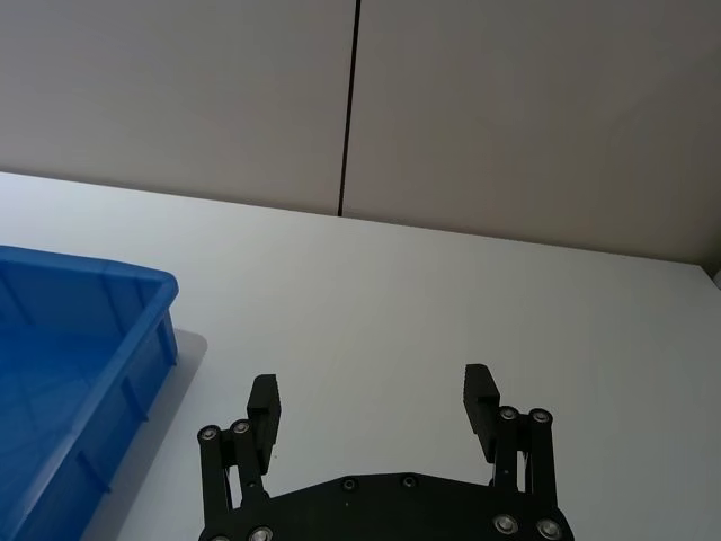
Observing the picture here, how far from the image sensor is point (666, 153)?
431mm

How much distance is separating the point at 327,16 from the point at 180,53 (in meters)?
0.144

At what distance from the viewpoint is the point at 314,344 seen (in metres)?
0.363

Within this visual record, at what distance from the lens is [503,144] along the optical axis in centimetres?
44.3

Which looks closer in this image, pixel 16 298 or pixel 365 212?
pixel 16 298

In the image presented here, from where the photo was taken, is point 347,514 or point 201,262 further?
point 201,262

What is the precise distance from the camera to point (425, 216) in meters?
0.508

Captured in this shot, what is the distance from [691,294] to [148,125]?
1.972 ft

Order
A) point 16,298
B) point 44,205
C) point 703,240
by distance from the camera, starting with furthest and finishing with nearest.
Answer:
point 703,240 > point 44,205 > point 16,298

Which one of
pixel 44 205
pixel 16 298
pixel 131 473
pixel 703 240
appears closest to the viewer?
pixel 131 473

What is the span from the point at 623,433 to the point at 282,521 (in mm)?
318

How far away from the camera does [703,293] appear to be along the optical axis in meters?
0.471

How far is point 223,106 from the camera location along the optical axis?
44.4 cm

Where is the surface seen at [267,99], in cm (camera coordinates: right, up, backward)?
(-9.0, 16.9, -43.6)

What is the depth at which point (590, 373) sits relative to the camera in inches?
14.58

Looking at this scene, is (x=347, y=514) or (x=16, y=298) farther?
(x=16, y=298)

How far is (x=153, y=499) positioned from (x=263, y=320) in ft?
0.510

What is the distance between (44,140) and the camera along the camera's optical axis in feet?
1.576

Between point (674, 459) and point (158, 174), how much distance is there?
0.547m

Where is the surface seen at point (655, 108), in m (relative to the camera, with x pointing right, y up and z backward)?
(0.274, 0.150, -0.405)

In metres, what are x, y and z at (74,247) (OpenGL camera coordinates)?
(-0.270, 0.023, -0.419)

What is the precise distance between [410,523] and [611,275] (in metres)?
0.459

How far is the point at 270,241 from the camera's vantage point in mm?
458
